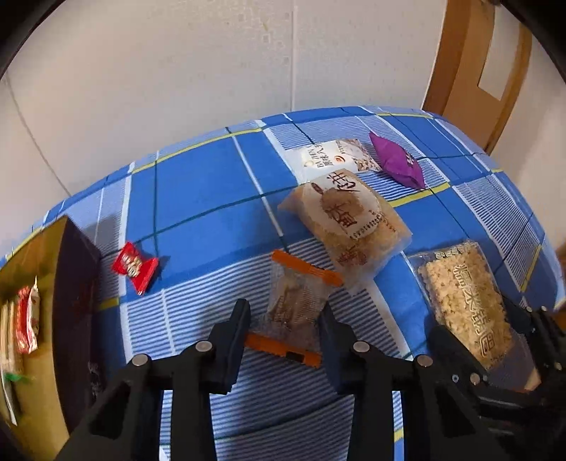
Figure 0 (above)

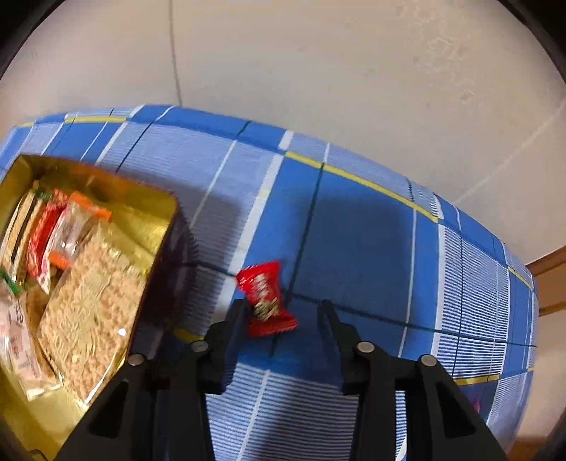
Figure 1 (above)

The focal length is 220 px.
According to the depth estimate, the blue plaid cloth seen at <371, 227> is 16 cm from the camera.
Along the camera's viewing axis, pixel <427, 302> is 15 cm out.
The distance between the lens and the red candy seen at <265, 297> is 13 cm.
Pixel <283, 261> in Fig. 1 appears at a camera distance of 15 cm.
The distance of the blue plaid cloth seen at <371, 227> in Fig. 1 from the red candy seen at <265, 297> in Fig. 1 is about 10 cm.
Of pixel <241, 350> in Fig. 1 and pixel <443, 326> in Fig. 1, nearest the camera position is pixel <241, 350> in Fig. 1.
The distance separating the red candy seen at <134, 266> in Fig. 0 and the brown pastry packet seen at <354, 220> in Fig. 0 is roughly 16 cm.
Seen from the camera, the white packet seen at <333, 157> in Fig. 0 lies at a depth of 19 cm.
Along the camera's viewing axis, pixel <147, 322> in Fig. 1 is 9 cm out.
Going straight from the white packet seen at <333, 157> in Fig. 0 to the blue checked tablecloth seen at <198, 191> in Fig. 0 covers 13 cm.
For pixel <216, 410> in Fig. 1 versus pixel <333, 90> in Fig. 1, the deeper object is pixel <333, 90> in Fig. 1.
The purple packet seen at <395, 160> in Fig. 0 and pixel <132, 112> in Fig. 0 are 31 cm apart.
